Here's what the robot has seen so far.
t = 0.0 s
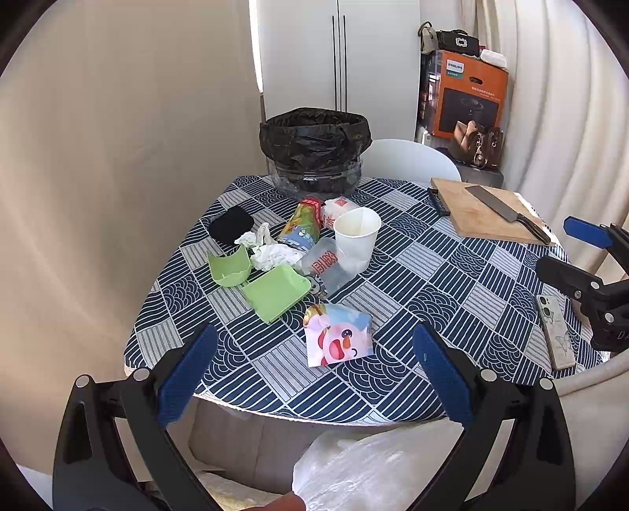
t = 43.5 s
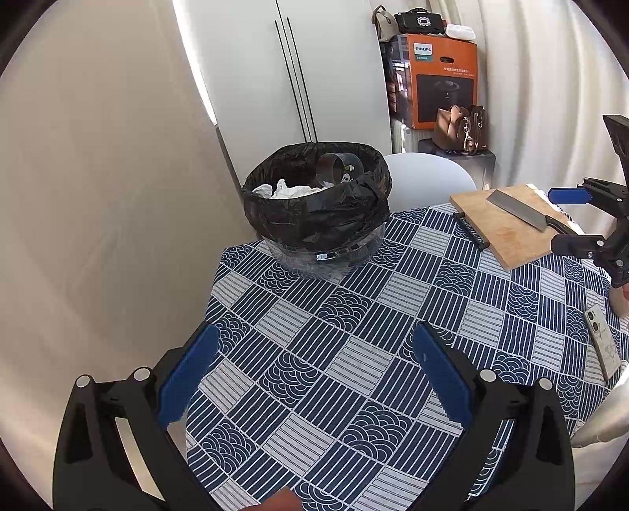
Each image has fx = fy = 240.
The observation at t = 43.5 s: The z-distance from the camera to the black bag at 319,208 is 300 mm.
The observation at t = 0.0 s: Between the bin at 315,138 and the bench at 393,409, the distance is 449 mm.
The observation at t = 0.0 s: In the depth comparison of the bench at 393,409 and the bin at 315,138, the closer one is the bench.
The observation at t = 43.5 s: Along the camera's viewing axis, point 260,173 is 439 mm out.
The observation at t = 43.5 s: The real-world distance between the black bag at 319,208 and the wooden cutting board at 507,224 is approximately 454 mm.
